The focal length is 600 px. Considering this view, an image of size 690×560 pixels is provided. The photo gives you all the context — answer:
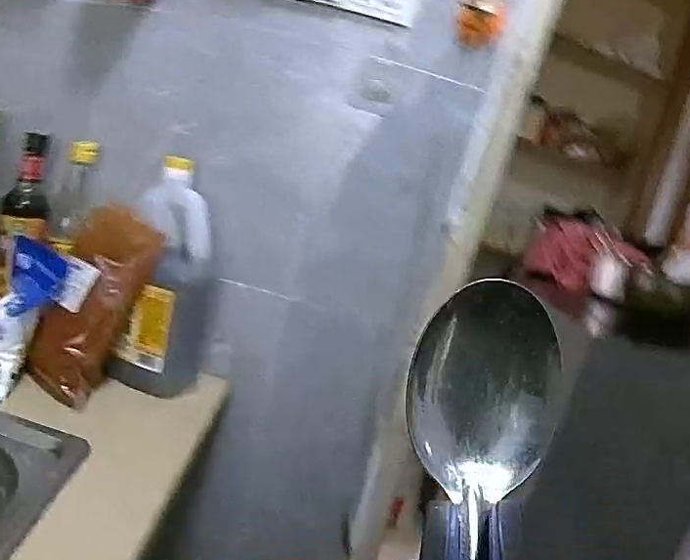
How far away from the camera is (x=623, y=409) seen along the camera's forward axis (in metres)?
1.112

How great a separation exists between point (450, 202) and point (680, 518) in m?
1.059

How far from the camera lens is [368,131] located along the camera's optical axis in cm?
68.4

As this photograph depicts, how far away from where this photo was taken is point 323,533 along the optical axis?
0.786 meters

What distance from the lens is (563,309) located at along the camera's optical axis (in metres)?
1.319

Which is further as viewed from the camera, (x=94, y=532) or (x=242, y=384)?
(x=242, y=384)

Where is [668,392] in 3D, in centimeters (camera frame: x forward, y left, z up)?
(111.3, -67.6, -22.6)

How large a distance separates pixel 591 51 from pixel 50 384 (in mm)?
1926

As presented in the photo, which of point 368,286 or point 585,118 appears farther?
point 585,118

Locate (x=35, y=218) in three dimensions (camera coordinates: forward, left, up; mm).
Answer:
(656, 376, 84)

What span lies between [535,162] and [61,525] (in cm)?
192.2

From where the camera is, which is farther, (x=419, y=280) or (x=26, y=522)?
(x=419, y=280)

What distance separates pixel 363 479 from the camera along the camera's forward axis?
0.771m

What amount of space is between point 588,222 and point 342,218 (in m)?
1.459

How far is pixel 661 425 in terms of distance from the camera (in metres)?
1.128

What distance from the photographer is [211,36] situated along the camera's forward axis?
2.181 feet

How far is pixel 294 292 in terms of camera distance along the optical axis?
0.722 metres
